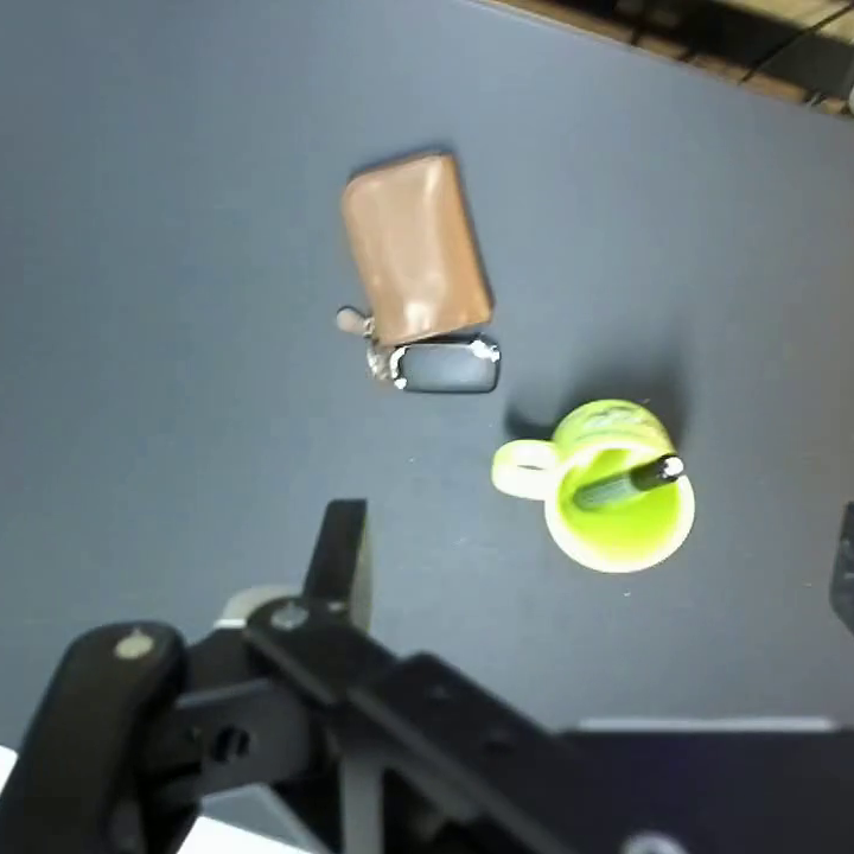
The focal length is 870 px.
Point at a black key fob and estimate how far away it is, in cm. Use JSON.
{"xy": [447, 367], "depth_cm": 60.0}
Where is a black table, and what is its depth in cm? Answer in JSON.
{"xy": [39, 357], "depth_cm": 64.3}
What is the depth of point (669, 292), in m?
0.579
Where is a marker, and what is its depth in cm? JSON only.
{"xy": [631, 482], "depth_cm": 52.5}
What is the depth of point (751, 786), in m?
0.087
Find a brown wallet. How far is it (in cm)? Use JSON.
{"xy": [418, 242], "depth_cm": 56.2}
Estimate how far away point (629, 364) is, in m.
0.597
